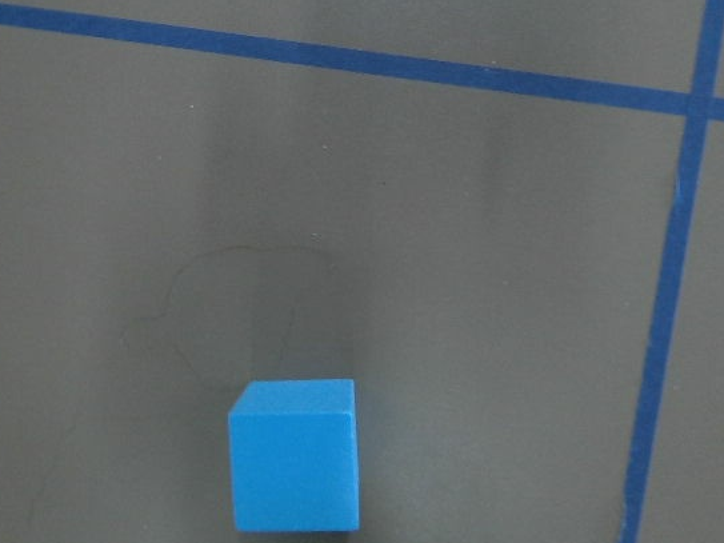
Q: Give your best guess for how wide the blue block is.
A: My estimate is 2.0 inches.
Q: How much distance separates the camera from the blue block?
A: I'd estimate 9.7 inches.
